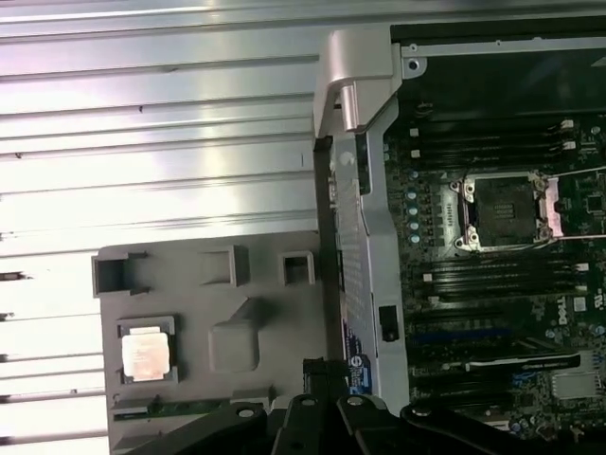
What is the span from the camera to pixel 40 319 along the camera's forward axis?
1.196ft

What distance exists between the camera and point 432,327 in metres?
0.357

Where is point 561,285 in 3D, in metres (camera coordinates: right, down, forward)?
(0.253, 0.052, 0.361)

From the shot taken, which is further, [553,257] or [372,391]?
[553,257]

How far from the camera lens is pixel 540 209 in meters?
0.359

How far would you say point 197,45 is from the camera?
37.8 cm

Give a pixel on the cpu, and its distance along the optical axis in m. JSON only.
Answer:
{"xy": [145, 354], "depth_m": 0.344}

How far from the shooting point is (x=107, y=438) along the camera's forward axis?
362 mm

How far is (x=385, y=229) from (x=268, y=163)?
0.196 m

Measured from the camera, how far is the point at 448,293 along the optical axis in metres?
0.358

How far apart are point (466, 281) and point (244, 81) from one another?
0.295m

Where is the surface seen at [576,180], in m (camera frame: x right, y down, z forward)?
(0.271, -0.051, 0.368)

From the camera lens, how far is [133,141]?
37.3cm

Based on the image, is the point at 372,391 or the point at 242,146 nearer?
the point at 372,391

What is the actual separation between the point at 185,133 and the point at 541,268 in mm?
375

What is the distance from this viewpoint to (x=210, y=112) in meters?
0.376

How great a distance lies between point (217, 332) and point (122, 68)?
0.300 metres
